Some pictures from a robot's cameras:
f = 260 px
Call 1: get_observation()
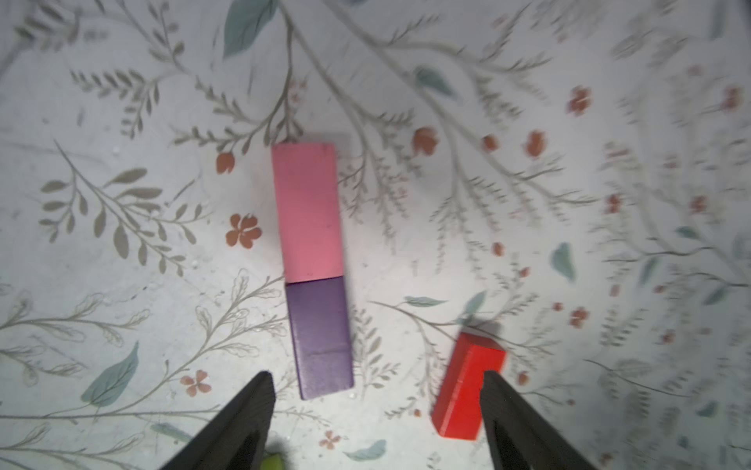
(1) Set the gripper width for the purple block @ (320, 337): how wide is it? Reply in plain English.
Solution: The width across the purple block @ (320, 337) works out to 1.1 in.
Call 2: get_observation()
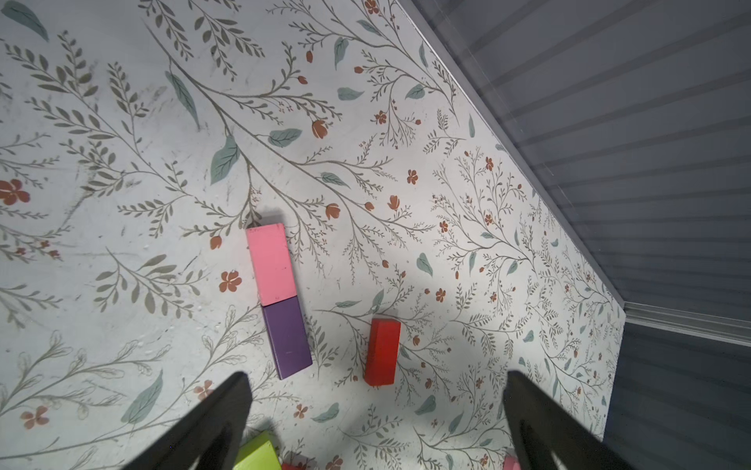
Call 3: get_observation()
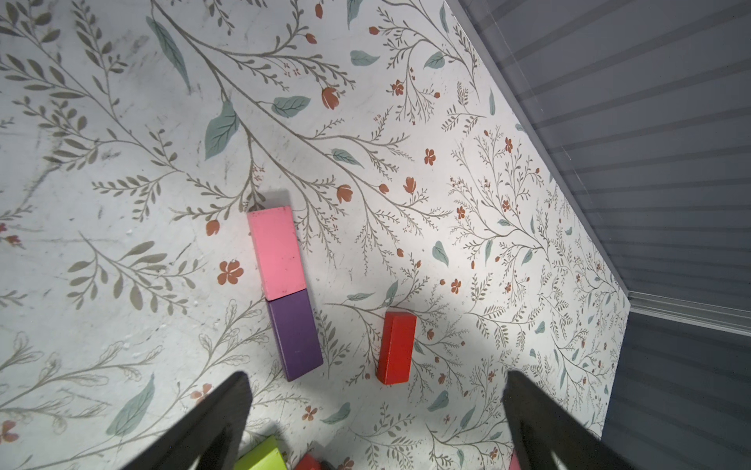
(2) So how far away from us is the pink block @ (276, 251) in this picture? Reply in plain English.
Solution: The scene depth at the pink block @ (276, 251) is 7.3 in.
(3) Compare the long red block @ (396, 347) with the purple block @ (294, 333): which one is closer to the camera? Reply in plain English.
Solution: Looking at the long red block @ (396, 347) and the purple block @ (294, 333), what sits nearer the lens is the purple block.
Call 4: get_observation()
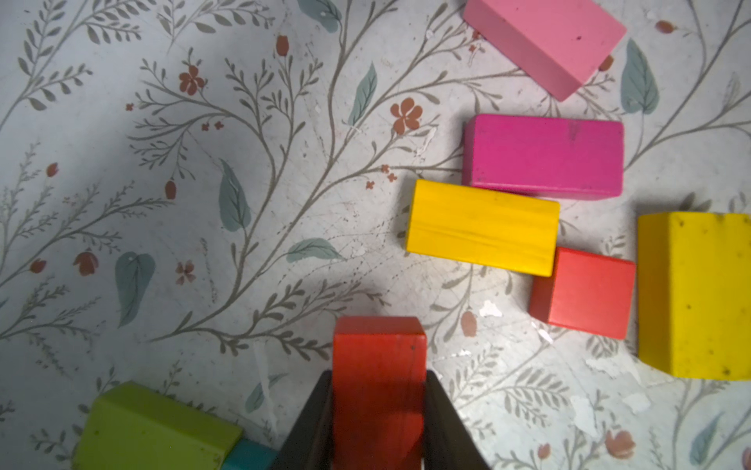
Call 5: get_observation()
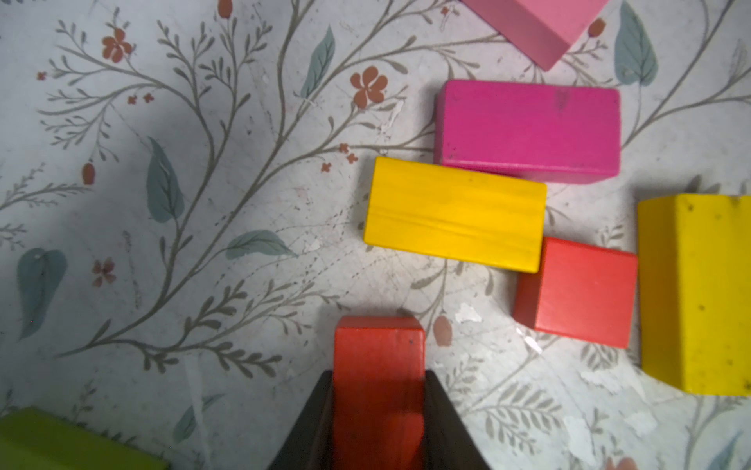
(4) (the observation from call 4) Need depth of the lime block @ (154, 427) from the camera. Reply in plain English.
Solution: Looking through the camera, the lime block @ (154, 427) is about 4.2 in away.
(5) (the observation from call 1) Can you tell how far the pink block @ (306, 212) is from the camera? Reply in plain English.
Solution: The pink block @ (306, 212) lies at roughly 4.8 in from the camera.
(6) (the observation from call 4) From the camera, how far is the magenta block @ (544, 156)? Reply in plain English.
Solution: The distance from the camera to the magenta block @ (544, 156) comes out to 4.2 in.
